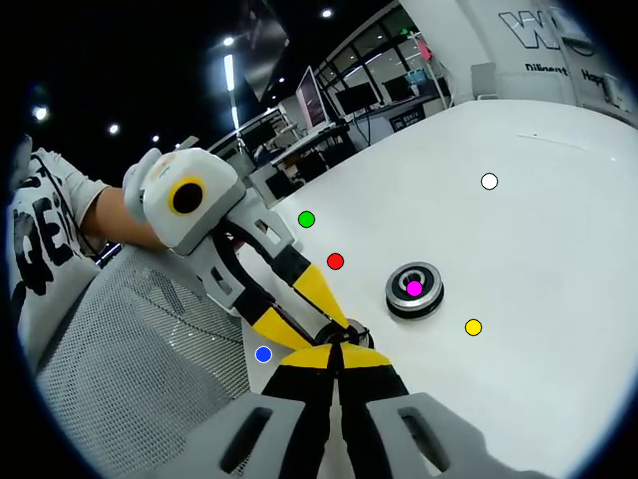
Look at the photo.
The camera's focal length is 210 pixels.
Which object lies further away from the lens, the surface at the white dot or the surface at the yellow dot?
surface at the white dot

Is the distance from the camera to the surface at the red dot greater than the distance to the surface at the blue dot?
yep

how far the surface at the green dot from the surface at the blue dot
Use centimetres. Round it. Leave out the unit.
25

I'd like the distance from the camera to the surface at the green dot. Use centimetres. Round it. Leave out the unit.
37

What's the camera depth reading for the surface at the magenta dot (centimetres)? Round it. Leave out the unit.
13

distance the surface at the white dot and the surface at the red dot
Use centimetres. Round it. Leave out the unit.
22

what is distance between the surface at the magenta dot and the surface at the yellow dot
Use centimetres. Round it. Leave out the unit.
5

